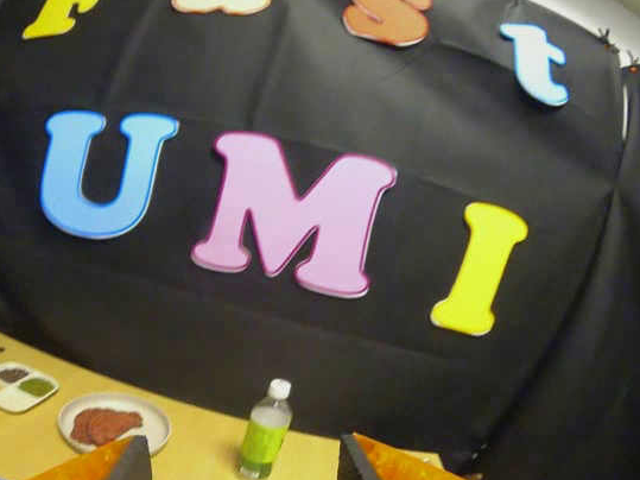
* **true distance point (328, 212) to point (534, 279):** 0.487 meters
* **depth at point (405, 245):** 0.754 meters
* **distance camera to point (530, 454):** 0.724 meters
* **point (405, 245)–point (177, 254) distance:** 0.452 meters
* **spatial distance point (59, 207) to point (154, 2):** 0.617 meters
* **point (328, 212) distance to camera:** 0.742 meters
